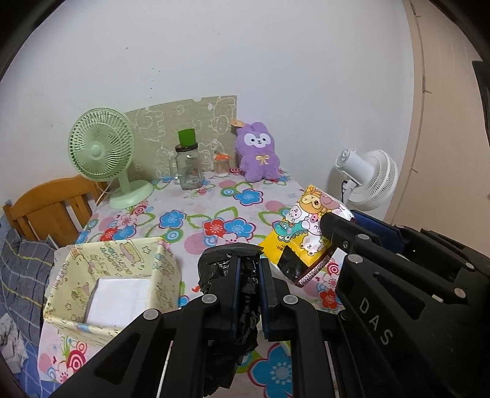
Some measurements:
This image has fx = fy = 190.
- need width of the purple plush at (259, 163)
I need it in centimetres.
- I'd put it at 11.8 centimetres.
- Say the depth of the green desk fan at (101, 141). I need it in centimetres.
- It's about 34.6 centimetres away.
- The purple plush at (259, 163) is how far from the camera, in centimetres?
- 59.0 centimetres.
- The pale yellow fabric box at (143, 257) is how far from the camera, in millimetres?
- About 263 millimetres from the camera.
